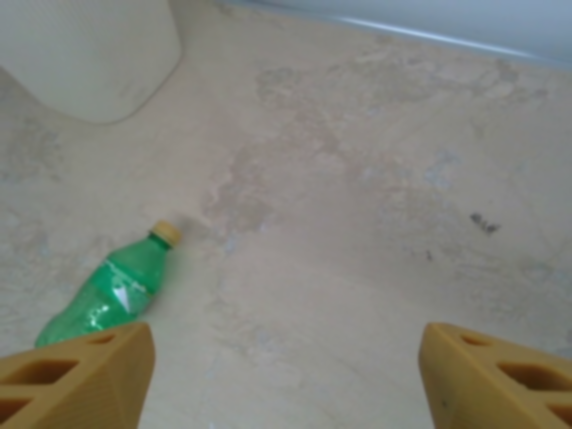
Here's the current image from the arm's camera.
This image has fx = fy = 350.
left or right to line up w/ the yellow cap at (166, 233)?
Left
